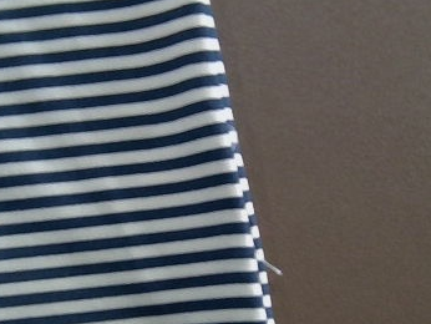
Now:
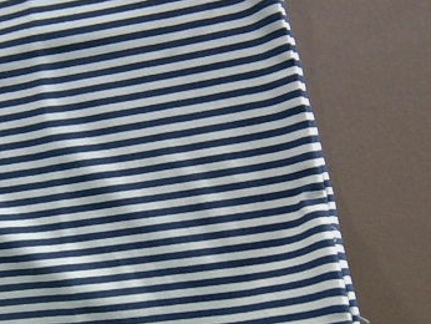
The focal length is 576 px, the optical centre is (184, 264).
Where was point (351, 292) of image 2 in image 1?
[256, 229]
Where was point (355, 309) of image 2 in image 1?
[261, 255]
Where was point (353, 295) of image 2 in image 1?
[257, 234]
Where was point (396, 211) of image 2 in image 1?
[320, 113]
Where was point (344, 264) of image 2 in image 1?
[246, 188]
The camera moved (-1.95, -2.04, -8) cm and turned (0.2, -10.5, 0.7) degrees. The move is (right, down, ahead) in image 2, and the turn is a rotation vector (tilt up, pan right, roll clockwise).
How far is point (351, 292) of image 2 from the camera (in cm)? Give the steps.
Match in image 1: (256, 229)
Lens distortion: small
Corrected for the turn = (256, 229) rotated by (-0.2, 10.5, -0.7) degrees = (367, 228)
Shift in y = 228 - 292 = -64 px
Pixels from centre = 228 - 264 = -36 px
Depth = (focal length × move down - pixels from centre × move ahead) / shift = (576 × (-2.04) - (-36) × (-8)) / (-64) = (-1175.04 - 288) / (-64) = -1463.04 / (-64) = 22.9 cm
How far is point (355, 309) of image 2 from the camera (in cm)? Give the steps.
Match in image 1: (261, 255)
Lens distortion: small
Corrected for the turn = (261, 255) rotated by (-0.2, 10.5, -0.7) degrees = (372, 255)
Shift in y = 255 - 309 = -54 px
Pixels from centre = 255 - 264 = -9 px
Depth = (focal length × move down - pixels from centre × move ahead) / shift = (576 × (-2.04) - (-9) × (-8)) / (-54) = (-1175.04 - 72) / (-54) = -1247.04 / (-54) = 23.1 cm
